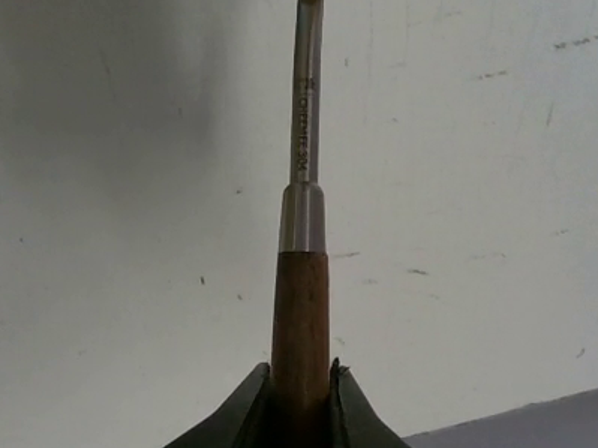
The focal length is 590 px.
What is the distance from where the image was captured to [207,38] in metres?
0.210

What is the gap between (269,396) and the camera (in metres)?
0.112

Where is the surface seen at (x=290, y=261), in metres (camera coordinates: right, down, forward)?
(-0.002, 0.008, 0.120)

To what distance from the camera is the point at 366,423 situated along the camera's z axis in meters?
0.088

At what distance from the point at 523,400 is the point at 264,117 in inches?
12.43

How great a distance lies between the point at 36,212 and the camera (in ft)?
0.789

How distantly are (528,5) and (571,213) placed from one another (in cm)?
12.2

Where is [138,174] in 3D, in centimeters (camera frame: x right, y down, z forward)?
(-6.4, -1.9, 23.9)

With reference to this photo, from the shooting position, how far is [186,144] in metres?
0.234

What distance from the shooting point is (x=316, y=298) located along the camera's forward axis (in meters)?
0.118

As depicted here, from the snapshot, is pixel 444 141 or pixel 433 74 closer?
pixel 433 74

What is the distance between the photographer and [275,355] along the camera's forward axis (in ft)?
0.380

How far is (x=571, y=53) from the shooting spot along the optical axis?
0.241 meters

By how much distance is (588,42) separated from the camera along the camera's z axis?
0.239m

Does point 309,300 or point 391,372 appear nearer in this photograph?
point 309,300

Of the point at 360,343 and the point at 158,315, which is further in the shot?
the point at 360,343

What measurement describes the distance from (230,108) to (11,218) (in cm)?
9.9

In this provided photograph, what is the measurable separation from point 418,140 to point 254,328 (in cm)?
13.2

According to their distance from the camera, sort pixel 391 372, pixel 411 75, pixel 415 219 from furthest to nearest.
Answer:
pixel 391 372 > pixel 415 219 > pixel 411 75

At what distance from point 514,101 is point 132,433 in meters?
0.284

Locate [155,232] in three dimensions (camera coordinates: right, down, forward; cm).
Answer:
(-6.3, 0.4, 25.9)

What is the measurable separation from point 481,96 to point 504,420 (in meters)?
0.307

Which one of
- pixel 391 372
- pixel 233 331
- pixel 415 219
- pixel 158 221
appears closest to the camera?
pixel 158 221
